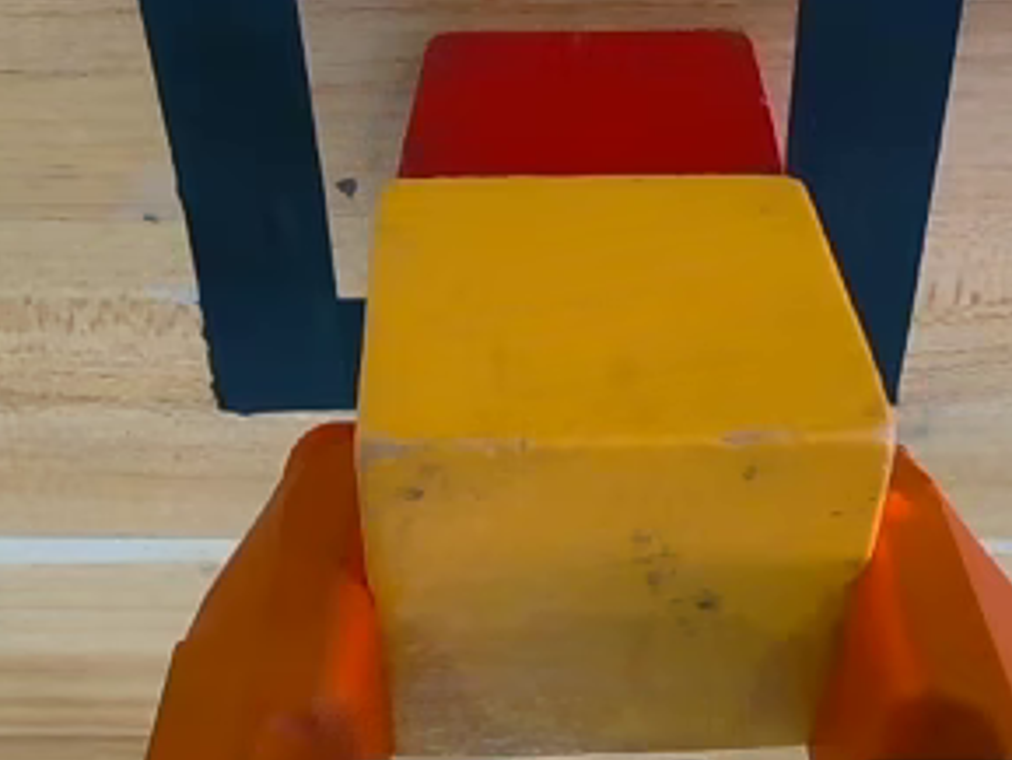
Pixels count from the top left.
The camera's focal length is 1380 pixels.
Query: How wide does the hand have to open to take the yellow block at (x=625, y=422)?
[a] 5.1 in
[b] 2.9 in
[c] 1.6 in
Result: c
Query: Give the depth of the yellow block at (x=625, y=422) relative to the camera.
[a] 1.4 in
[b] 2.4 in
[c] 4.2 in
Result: c
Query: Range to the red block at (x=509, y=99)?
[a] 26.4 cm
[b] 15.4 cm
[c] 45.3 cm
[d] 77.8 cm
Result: b
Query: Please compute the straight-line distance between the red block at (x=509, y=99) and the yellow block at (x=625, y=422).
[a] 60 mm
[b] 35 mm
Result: a
